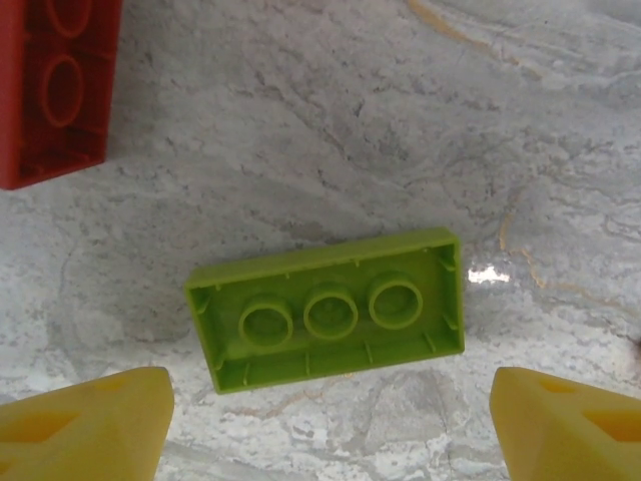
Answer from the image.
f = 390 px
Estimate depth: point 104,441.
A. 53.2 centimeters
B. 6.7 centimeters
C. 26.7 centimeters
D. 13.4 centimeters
B. 6.7 centimeters
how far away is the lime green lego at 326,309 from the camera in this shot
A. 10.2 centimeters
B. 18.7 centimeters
A. 10.2 centimeters
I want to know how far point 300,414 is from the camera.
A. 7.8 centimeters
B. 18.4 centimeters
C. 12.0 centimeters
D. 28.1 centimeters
C. 12.0 centimeters
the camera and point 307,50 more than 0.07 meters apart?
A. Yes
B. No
A. Yes
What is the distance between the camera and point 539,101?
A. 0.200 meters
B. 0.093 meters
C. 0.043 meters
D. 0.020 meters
B. 0.093 meters
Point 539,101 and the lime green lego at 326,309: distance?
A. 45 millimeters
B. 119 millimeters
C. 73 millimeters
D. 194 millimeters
C. 73 millimeters
